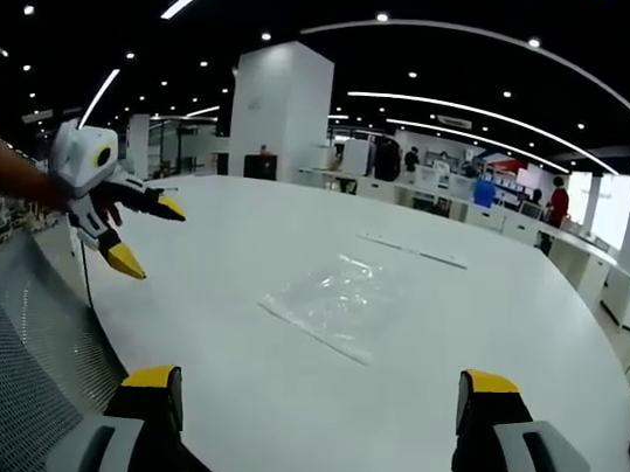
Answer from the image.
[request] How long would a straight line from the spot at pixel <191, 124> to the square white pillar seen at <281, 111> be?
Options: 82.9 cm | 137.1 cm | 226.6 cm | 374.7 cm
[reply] 374.7 cm
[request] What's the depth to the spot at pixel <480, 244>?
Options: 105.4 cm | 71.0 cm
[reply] 71.0 cm
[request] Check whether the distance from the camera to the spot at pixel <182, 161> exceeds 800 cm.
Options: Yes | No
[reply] No
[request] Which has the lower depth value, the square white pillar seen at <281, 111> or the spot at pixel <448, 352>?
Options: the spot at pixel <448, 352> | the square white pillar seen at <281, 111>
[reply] the spot at pixel <448, 352>
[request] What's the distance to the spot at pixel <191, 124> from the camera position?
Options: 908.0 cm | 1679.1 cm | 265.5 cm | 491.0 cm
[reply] 491.0 cm
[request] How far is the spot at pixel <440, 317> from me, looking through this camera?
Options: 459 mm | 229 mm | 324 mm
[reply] 324 mm
